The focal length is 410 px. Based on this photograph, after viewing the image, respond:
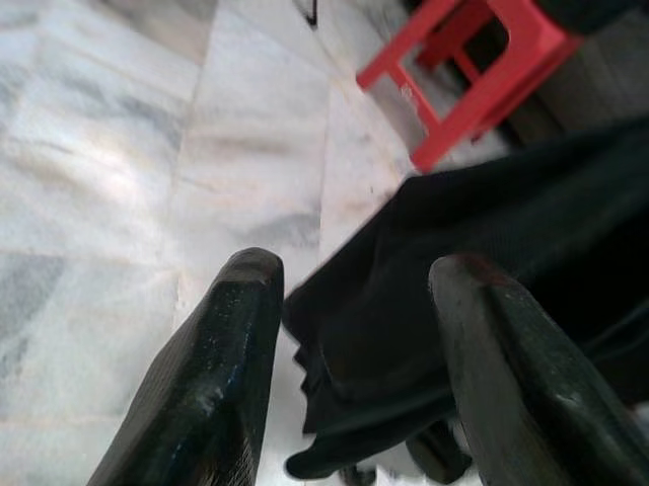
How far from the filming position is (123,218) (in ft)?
2.38

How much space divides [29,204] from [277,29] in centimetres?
74.2

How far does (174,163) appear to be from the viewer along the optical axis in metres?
0.81

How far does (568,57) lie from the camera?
107.3 centimetres

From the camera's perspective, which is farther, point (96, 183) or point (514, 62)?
point (514, 62)

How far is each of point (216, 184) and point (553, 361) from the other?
0.83 m

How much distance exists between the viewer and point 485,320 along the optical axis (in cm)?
7.0

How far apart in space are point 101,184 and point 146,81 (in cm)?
26.5

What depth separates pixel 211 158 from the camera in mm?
853

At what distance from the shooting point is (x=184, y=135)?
2.772 feet

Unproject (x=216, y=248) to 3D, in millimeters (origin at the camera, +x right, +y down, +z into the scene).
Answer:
(-214, 11, 786)

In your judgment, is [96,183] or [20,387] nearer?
[20,387]

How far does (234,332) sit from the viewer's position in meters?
0.06

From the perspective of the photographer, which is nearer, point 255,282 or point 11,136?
point 255,282

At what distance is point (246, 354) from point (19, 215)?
0.77 m

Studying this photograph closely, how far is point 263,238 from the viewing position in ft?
2.76

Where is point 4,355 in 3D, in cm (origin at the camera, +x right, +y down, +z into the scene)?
(-46.0, 16.1, 57.9)

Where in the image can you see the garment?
(488, 232)
